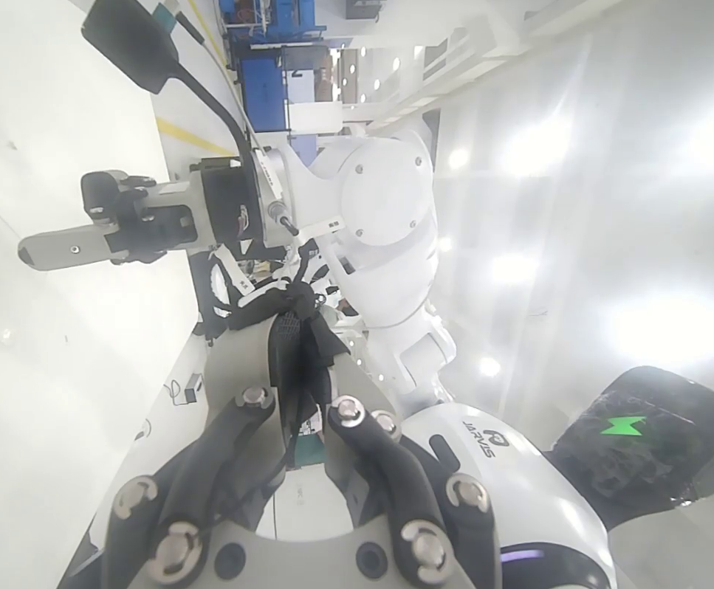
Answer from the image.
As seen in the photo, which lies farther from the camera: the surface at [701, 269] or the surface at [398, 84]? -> surface at [398, 84]
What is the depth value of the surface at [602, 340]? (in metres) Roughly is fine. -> 4.2
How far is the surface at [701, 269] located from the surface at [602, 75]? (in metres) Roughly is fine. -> 2.3
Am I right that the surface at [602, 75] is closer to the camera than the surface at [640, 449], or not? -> no
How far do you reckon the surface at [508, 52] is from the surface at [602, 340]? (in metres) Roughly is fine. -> 3.8
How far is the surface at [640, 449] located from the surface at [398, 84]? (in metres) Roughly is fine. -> 7.0
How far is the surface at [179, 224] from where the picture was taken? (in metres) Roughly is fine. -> 0.2
